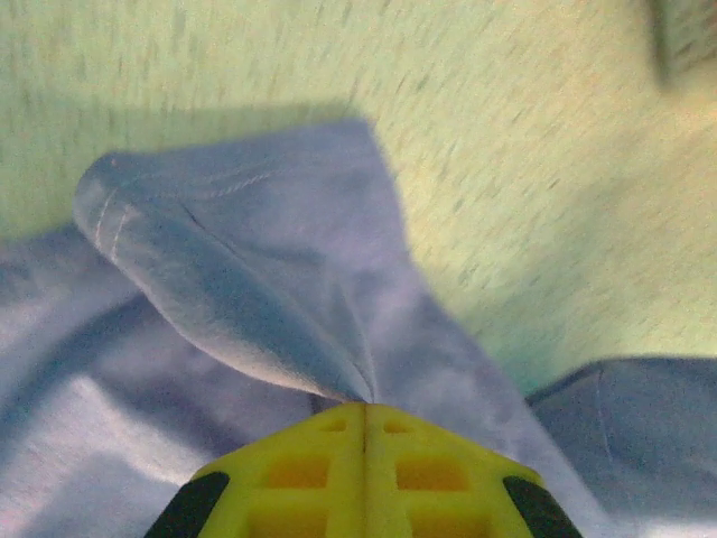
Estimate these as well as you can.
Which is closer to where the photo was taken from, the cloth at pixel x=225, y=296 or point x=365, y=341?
the cloth at pixel x=225, y=296
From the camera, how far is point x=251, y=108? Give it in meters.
about 0.170 m
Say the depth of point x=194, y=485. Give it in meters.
about 0.061 m
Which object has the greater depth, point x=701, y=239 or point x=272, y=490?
point x=701, y=239
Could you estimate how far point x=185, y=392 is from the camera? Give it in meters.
about 0.158 m
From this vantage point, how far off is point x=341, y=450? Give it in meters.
about 0.071 m
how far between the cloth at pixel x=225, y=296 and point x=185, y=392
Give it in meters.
about 0.044 m
